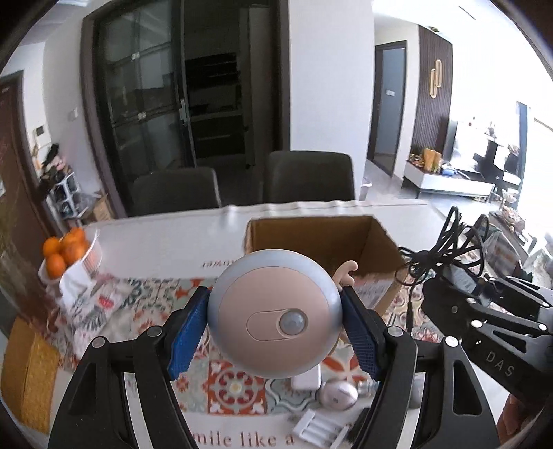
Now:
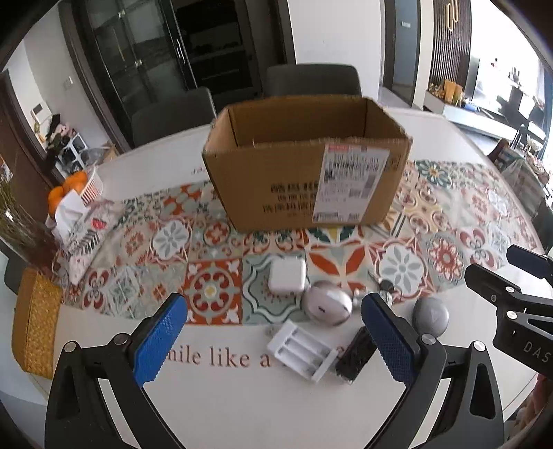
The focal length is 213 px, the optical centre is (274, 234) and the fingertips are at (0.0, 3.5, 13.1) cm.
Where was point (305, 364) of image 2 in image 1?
[323, 439]
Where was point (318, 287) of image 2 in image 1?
[331, 383]
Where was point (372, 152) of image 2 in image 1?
[381, 282]
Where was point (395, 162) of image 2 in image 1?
[396, 285]
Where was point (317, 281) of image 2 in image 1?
[330, 379]
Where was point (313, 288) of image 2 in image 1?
[327, 384]
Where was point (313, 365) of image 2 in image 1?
[330, 439]
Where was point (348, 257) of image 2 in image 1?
[351, 356]
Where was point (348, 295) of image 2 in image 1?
[354, 386]
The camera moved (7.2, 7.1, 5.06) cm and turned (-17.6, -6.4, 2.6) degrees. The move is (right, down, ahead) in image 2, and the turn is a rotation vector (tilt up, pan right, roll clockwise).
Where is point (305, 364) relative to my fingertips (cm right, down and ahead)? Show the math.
Same point in image 1: (323, 439)
Lens distortion: too large to triangulate
Depth ≈ 21.2 cm
Right of the camera ≈ 3.6 cm
Down from the camera ≈ 15.0 cm
From the fingertips = (right, down, depth) - fingertips = (3.6, 15.0, 21.2) - (0.0, 3.5, 13.1) = (3.6, 11.5, 8.1) cm
Would closing now pinch that exact spot? no
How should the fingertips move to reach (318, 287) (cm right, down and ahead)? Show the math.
Same point in image 1: (331, 383)
Lens distortion: too large to triangulate
Depth ≈ 23.9 cm
Right of the camera ≈ 5.1 cm
Down from the camera ≈ 6.1 cm
From the fingertips = (right, down, depth) - fingertips = (5.1, 6.1, 23.9) - (0.0, 3.5, 13.1) = (5.1, 2.6, 10.8) cm
Would closing now pinch that exact spot? no
